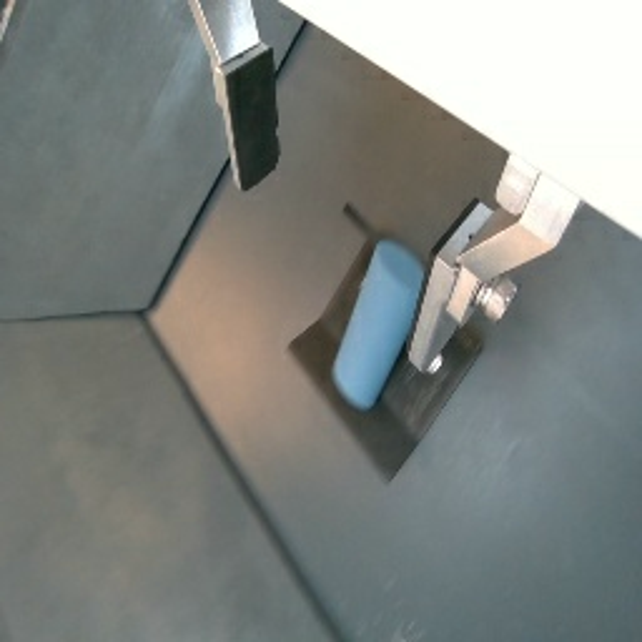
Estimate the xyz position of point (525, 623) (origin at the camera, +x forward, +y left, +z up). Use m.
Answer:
(0.289, -0.158, -0.170)

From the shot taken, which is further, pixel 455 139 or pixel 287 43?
pixel 287 43

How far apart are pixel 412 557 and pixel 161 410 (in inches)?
10.61

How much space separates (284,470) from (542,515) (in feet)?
0.715

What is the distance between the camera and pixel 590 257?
0.939 feet

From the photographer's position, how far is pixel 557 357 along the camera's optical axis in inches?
11.47

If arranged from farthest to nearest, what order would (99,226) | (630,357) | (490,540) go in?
(99,226) → (490,540) → (630,357)

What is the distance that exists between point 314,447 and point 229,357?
117mm

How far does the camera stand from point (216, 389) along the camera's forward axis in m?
0.416

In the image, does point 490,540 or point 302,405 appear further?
point 302,405

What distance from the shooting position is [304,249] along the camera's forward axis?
1.255 feet

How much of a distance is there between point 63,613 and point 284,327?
0.259 m

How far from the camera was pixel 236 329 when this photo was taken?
1.345 ft

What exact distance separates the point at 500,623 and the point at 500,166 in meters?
0.268

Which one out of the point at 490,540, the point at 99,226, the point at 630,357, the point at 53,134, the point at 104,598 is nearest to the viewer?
the point at 630,357

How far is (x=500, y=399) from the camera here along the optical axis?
1.002 ft

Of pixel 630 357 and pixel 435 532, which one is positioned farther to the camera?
pixel 435 532

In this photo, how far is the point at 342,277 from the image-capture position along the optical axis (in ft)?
1.198

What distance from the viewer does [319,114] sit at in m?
0.384

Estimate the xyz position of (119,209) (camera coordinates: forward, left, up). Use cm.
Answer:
(41.7, 20.9, 9.0)

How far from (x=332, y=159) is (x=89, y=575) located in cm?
35.5

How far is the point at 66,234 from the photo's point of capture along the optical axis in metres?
0.417

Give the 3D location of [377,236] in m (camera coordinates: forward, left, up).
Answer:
(0.292, -0.047, 0.047)
